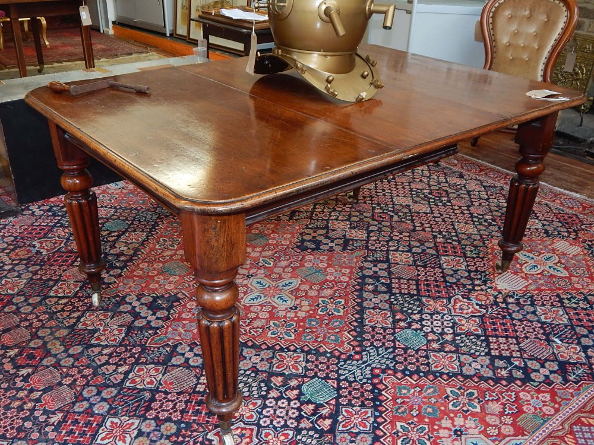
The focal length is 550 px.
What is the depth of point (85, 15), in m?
4.52
